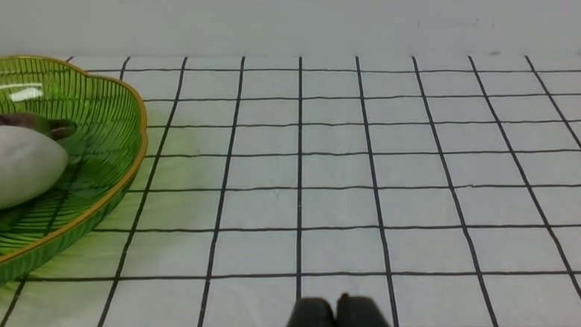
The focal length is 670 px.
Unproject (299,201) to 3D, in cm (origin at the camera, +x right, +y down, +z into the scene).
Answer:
(0.6, 2.6, 46.0)

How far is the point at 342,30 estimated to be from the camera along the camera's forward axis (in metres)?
0.621

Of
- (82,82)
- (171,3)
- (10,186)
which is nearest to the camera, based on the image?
(10,186)

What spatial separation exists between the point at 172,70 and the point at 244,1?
9.1cm

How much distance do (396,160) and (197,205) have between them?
0.496ft

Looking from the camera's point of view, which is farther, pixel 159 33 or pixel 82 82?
pixel 159 33

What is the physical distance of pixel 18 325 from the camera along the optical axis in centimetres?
36.7

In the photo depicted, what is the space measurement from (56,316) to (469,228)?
25.5cm

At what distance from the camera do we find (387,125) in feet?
1.776

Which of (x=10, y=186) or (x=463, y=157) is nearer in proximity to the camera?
(x=10, y=186)

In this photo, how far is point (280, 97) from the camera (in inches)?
22.84

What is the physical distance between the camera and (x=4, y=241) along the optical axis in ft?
1.363

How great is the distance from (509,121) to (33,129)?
1.182ft

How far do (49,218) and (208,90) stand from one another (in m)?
0.204

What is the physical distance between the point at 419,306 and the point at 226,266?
11.6 cm

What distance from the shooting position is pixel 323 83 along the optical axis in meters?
0.603

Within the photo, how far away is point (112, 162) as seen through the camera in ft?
1.514

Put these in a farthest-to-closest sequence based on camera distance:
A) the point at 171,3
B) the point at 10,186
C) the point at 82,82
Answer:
the point at 171,3 > the point at 82,82 > the point at 10,186

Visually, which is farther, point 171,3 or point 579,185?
point 171,3

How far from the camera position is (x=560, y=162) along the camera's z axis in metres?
0.495

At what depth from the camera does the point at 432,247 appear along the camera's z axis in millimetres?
418

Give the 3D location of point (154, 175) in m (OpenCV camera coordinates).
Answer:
(-0.097, 0.009, 0.487)

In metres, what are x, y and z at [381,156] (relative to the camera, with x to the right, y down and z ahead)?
(0.068, -0.006, 0.506)
